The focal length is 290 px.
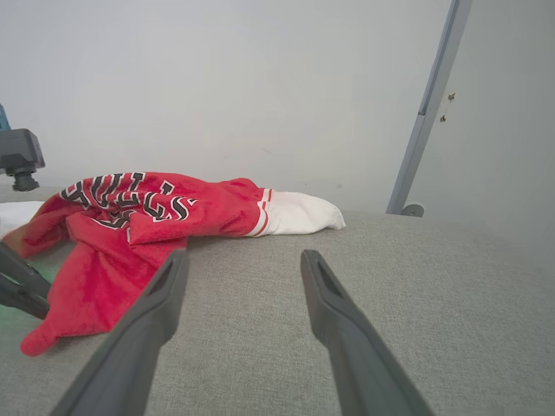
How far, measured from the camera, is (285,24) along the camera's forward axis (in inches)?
16.39

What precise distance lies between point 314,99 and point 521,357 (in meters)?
0.396

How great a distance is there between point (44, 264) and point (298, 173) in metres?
0.411

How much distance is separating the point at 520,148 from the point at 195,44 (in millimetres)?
591

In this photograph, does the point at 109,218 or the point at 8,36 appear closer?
the point at 109,218

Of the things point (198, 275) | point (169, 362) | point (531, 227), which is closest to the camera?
point (169, 362)

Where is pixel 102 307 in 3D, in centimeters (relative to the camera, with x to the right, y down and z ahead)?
(-14.4, 8.3, 21.8)

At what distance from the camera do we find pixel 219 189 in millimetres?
305

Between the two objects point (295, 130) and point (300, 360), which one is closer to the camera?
point (300, 360)

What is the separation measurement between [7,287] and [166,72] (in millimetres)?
395

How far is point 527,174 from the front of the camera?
57.8cm

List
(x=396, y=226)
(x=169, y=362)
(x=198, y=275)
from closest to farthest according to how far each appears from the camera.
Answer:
(x=169, y=362)
(x=198, y=275)
(x=396, y=226)

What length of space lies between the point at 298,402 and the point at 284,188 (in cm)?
40.2

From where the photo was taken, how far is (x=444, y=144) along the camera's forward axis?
55.4cm

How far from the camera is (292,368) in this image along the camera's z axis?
0.687ft

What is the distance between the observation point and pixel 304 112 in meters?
0.483

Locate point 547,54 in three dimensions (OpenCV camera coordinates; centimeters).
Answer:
(41.7, -23.9, 47.0)

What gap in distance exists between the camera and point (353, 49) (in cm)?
43.3

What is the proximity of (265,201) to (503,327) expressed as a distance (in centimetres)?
24.8

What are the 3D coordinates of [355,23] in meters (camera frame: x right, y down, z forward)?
(0.109, -0.262, 0.415)

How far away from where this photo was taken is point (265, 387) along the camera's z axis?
197 millimetres

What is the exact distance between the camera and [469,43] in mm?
466

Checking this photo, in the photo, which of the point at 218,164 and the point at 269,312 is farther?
the point at 218,164
